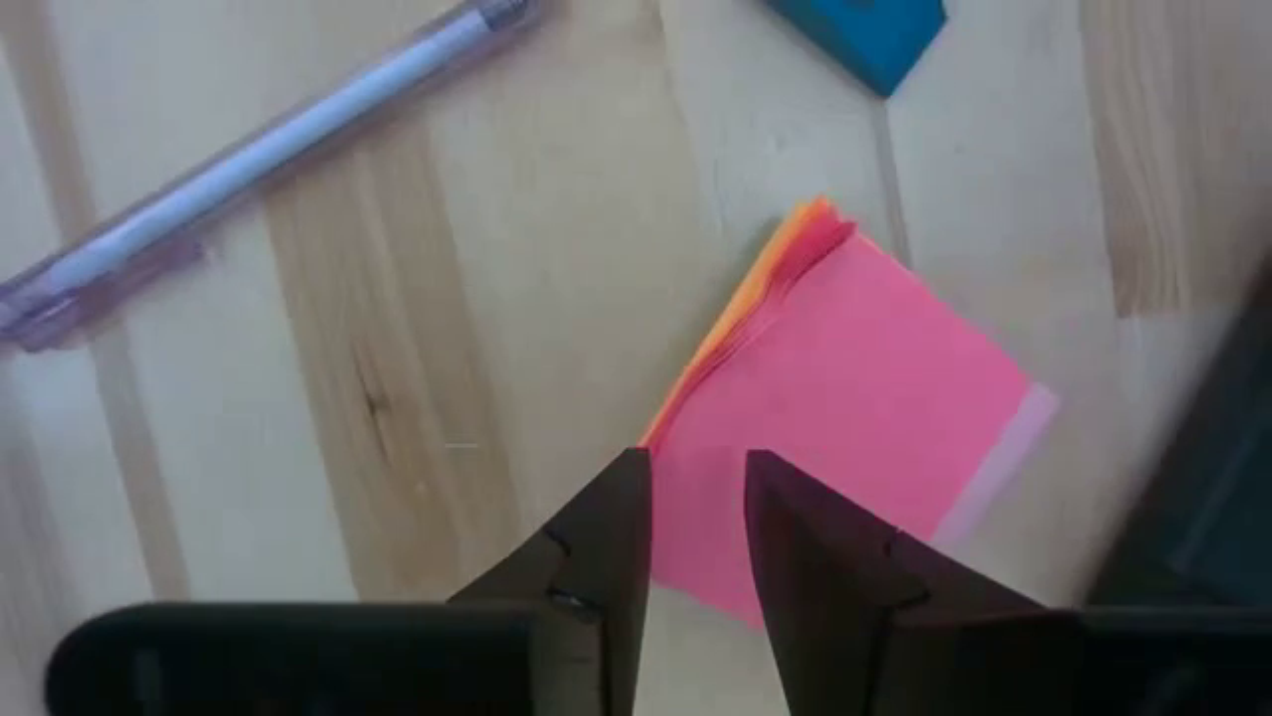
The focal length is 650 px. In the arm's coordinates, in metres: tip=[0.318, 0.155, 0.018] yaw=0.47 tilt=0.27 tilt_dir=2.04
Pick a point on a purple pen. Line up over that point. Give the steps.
Purple pen: pixel (68, 289)
Spot straight below the gripper: (688, 436)
Offset right in the image ≈ -0.132 m
Offset up in the image ≈ 0.031 m
Image right, in the arm's axes = (cos(yaw), sin(yaw)) = (cos(0.47), sin(0.47)) = (0.892, 0.453)
Image up, in the arm's axes = (-sin(yaw), cos(yaw)) = (-0.453, 0.892)
Move = offset right · image right + offset up · image up = -0.132 · (0.892, 0.453) + 0.031 · (-0.453, 0.892) = (-0.132, -0.032) m
Goal = tip + move = (0.318, 0.155) + (-0.132, -0.032) = (0.186, 0.123) m
Distance to move = √((-0.132)² + (-0.032)²) = 0.136 m
Lined up before the move (within 0.02 m)? 0.136 ≥ 0.02, so no
